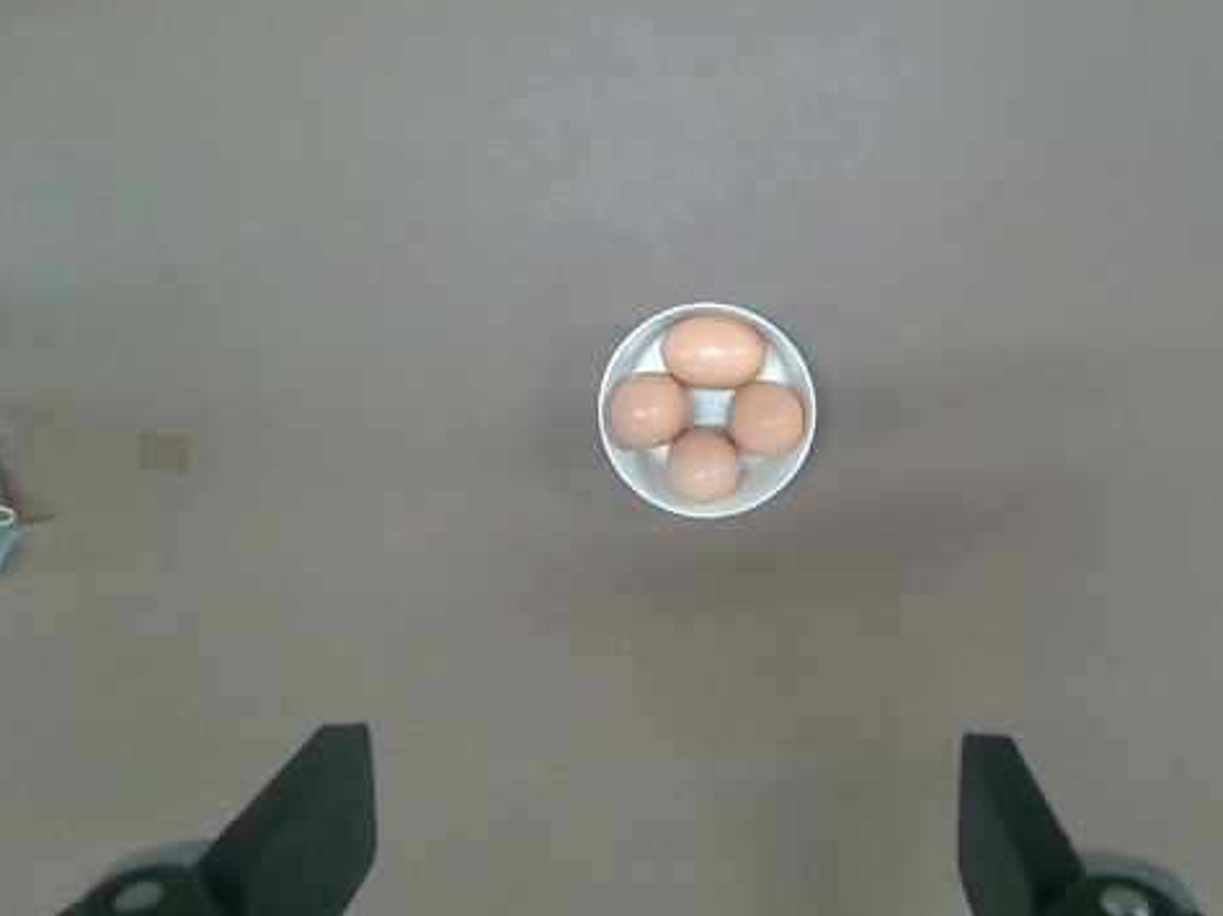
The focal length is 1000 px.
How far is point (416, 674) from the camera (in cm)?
62.3
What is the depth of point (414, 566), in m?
0.611
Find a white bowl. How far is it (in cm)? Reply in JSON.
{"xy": [641, 470], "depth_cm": 56.0}
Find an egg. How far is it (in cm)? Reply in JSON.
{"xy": [710, 349], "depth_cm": 54.5}
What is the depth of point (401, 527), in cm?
60.7
